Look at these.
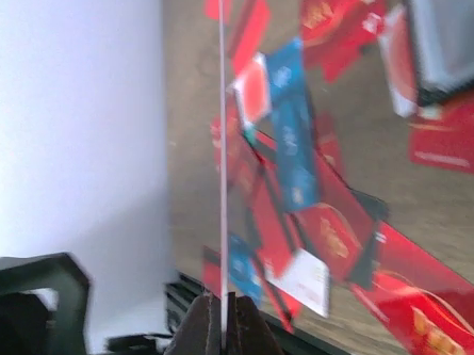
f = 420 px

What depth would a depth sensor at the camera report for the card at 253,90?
Judging by eye, the card at 253,90 is 0.384 m from the camera.
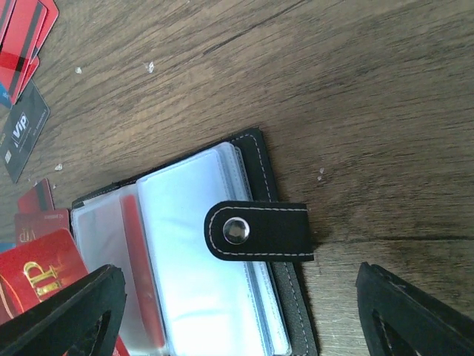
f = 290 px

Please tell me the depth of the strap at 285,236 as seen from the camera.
The camera is separated from the strap at 285,236 by 0.108 m.
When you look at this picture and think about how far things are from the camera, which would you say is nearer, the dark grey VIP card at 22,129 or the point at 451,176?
Of the dark grey VIP card at 22,129 and the point at 451,176, the camera is closer to the point at 451,176.
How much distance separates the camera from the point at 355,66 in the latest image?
From where the picture was taken, the point at 355,66 in the latest image is about 0.114 m away.
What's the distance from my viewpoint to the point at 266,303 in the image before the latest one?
The point at 266,303 in the image before the latest one is at a depth of 0.371 m.
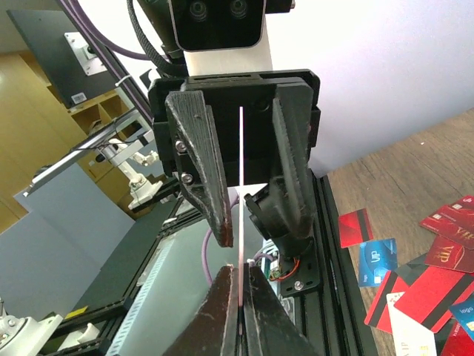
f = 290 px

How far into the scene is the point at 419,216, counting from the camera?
Relative to the camera, the point at 419,216 sits at a depth of 0.451 m.
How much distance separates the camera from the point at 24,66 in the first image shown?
The distance between the camera and the point at 24,66 in the first image shown comes out to 0.709 m.
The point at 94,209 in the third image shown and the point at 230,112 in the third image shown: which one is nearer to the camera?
Weighing the point at 94,209 in the third image shown against the point at 230,112 in the third image shown for camera distance, the nearer is the point at 230,112 in the third image shown.
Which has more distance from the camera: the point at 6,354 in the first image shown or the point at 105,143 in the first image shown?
Given the point at 105,143 in the first image shown and the point at 6,354 in the first image shown, the farther one from the lens is the point at 105,143 in the first image shown.
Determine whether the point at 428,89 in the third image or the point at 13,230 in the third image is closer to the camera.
Looking at the point at 428,89 in the third image and the point at 13,230 in the third image, what sits nearer the lens is the point at 428,89 in the third image.
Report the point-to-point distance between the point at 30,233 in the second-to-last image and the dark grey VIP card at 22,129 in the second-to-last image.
The actual distance between the point at 30,233 in the second-to-last image and the dark grey VIP card at 22,129 in the second-to-last image is close to 0.091 m.
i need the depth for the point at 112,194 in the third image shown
The range from the camera to the point at 112,194 in the third image shown is 3.967 m.
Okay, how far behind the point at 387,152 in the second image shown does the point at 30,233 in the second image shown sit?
The extra depth of the point at 30,233 in the second image shown over the point at 387,152 in the second image shown is 0.136 m.
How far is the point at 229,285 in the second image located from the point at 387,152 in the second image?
The point at 229,285 in the second image and the point at 387,152 in the second image are 0.086 m apart.
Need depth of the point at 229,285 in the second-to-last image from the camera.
Seen from the camera, the point at 229,285 in the second-to-last image lies at a depth of 0.129 m.
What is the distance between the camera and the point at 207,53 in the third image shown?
The image puts the point at 207,53 in the third image shown at a depth of 0.152 m.
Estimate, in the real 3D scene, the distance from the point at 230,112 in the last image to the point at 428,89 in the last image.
Measured point to point, the point at 230,112 in the last image and the point at 428,89 in the last image are 0.686 m apart.
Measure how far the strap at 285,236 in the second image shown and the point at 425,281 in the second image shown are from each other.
In the real scene, the strap at 285,236 in the second image shown and the point at 425,281 in the second image shown are separated by 0.052 m, point to point.
